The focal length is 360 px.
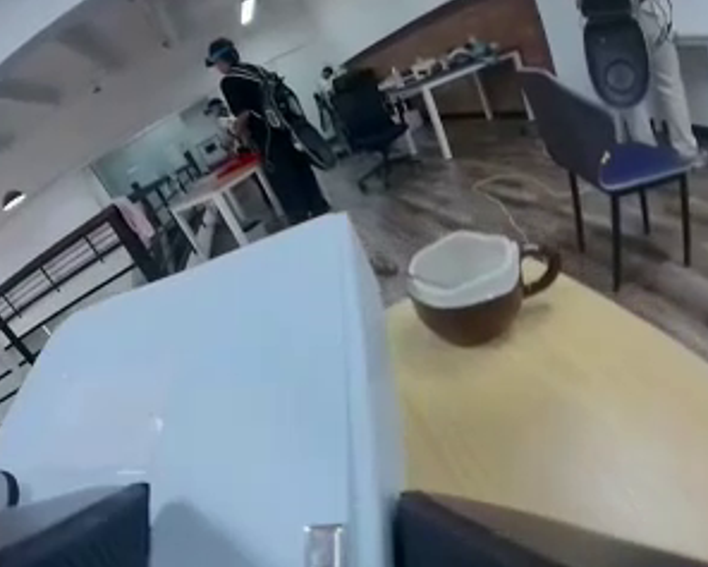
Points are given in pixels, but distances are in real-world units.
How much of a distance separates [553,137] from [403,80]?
3048mm

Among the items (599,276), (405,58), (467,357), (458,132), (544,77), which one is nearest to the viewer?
(467,357)

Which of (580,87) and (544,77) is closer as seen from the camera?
(544,77)

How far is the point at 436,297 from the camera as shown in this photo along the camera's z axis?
300 mm

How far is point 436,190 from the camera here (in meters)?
2.98

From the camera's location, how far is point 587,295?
13.09 inches

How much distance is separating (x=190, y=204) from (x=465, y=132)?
3.31 m

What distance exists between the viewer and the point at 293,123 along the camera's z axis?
8.487 feet

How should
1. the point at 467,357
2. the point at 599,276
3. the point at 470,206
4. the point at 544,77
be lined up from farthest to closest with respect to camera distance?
the point at 470,206 → the point at 599,276 → the point at 544,77 → the point at 467,357

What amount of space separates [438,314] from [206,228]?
508.3 cm

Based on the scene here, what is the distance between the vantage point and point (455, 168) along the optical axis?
3243mm

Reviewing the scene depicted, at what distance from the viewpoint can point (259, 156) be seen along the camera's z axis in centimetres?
274.9

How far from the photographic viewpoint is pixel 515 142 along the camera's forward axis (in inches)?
130.19

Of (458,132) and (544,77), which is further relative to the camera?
(458,132)

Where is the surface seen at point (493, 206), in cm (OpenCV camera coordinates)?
(92.1, -50.1, 235.7)

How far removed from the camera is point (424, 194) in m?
2.96

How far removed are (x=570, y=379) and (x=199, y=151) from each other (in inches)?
256.45

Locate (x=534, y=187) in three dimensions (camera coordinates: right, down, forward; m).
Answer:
(1.228, -0.645, 2.380)

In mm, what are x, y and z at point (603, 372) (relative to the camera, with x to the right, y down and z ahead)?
(197, 64, 259)

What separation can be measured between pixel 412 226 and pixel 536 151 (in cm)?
140.3

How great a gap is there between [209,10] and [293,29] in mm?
1539

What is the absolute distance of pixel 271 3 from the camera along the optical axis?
559.4 centimetres

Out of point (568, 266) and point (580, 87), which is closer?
point (568, 266)
